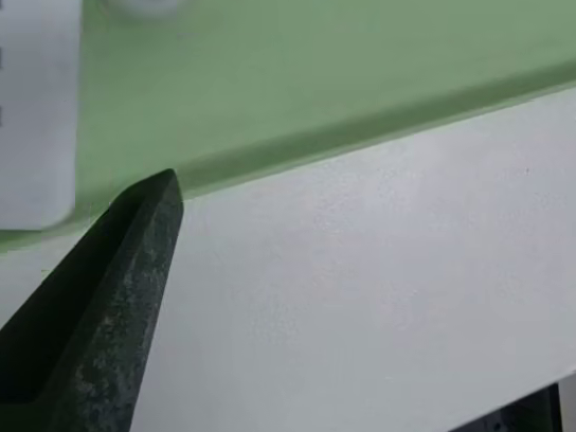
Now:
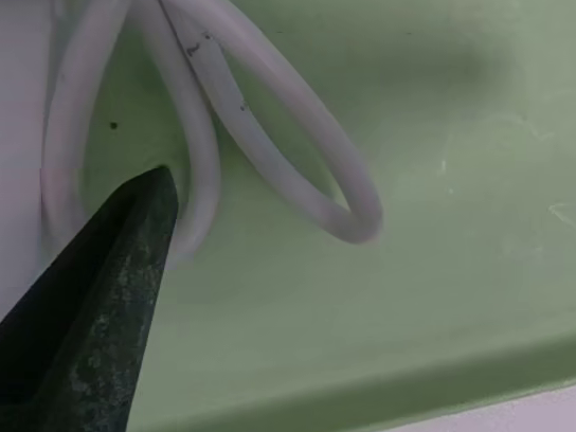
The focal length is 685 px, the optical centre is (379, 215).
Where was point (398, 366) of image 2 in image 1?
[343, 115]
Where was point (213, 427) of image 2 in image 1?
[203, 169]
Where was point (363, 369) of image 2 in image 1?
[316, 117]
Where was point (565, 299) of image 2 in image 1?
[461, 57]
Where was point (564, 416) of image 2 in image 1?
[471, 163]
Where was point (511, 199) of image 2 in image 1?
out of view
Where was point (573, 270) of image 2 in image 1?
[463, 32]
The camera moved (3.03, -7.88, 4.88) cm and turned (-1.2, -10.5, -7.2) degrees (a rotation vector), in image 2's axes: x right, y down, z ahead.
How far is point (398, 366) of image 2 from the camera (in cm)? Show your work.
Same point in image 1: (343, 115)
Lens distortion: small
With the camera's turn undone = (343, 115) rotated by (1.2, 10.5, 7.2) degrees = (483, 104)
Disparity in y = 104 - 366 = -262 px
Pixels from centre = 104 - 215 = -111 px
Depth = (focal length * move down - pixels from centre * move ahead) / disparity = (685 * (-7.88) - (-111) * 4.88) / (-262) = (-5397.8 - (-541.68)) / (-262) = -4856.12 / (-262) = 18.5 cm
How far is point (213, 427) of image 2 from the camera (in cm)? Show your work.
Same point in image 1: (203, 169)
Lens distortion: small
With the camera's turn undone = (203, 169) rotated by (1.2, 10.5, 7.2) degrees = (339, 143)
Disparity in y = 143 - 427 = -284 px
Pixels from centre = 143 - 215 = -72 px
Depth = (focal length * move down - pixels from centre * move ahead) / disparity = (685 * (-7.88) - (-72) * 4.88) / (-284) = (-5397.8 - (-351.36)) / (-284) = -5046.44 / (-284) = 17.8 cm
